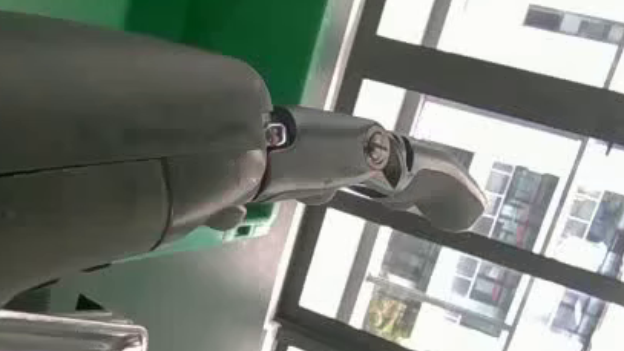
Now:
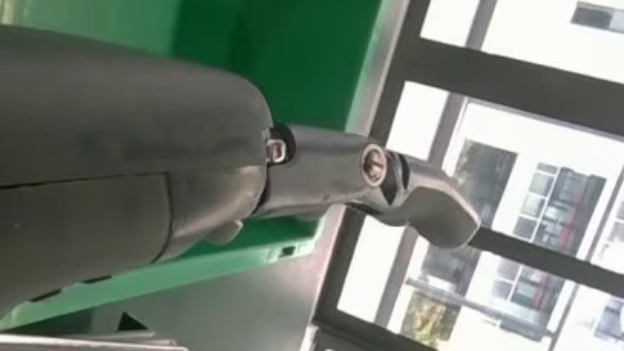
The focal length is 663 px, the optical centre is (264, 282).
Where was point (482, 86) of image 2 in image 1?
[438, 84]
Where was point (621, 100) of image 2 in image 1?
[571, 97]
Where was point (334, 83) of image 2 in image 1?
[288, 66]
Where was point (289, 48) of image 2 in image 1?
[242, 32]
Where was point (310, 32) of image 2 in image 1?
[263, 16]
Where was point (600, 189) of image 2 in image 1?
[553, 187]
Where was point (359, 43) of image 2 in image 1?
[311, 27]
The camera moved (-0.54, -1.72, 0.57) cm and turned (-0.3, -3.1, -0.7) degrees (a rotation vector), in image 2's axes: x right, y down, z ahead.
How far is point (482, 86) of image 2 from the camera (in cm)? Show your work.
In image 1: (438, 84)
Lens distortion: small
Without the rotation = (438, 84) rotated by (0.3, 3.1, 0.7) degrees = (480, 79)
Disparity in y = 79 - 86 = -7 px, too small to triangulate
Depth: about 215.9 cm
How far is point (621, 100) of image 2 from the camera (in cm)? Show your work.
In image 1: (571, 97)
Lens distortion: small
Without the rotation = (571, 97) rotated by (0.3, 3.1, 0.7) degrees = (619, 92)
Disparity in y = 92 - 100 = -8 px, too small to triangulate
Depth: about 201.5 cm
